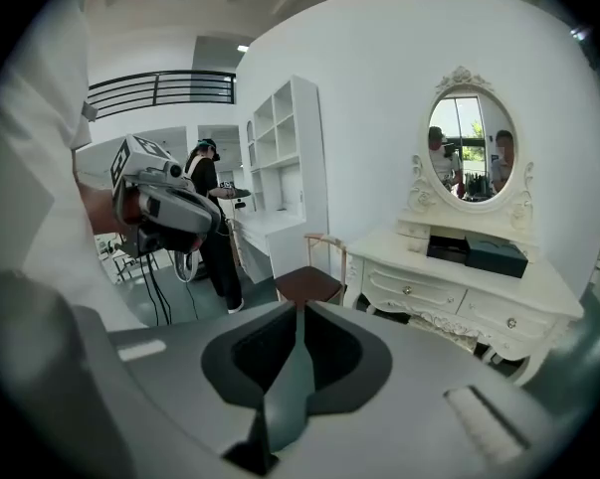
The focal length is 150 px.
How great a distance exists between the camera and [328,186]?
124.4 centimetres

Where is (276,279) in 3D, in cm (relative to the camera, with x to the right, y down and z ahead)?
(-17.9, 30.3, 110.4)

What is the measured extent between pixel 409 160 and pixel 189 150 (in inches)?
116.83

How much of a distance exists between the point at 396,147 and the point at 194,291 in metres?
2.416

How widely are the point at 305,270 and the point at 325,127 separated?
1.201 m

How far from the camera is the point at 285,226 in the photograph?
111.1 centimetres

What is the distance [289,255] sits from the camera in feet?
3.760

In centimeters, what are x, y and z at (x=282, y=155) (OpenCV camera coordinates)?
(-16.2, -74.8, 122.2)

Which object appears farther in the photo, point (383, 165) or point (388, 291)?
point (383, 165)

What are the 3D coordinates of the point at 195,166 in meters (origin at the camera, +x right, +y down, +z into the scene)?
(-0.859, -0.589, 1.010)

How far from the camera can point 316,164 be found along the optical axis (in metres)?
1.140

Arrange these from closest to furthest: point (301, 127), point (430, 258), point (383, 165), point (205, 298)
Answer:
point (430, 258) < point (383, 165) < point (301, 127) < point (205, 298)

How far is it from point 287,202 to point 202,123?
2180 mm

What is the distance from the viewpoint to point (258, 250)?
164.3cm

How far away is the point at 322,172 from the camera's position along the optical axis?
1196 millimetres

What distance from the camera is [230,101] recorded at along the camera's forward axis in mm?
2046

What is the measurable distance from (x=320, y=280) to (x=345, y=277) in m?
0.203

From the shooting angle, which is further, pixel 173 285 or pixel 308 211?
pixel 173 285

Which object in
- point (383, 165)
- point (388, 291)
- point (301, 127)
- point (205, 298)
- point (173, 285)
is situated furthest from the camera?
point (173, 285)

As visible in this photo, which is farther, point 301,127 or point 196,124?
point 196,124

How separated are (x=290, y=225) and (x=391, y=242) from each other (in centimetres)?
71.0

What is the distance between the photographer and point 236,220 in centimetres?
146.7

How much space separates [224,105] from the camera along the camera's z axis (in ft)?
6.597
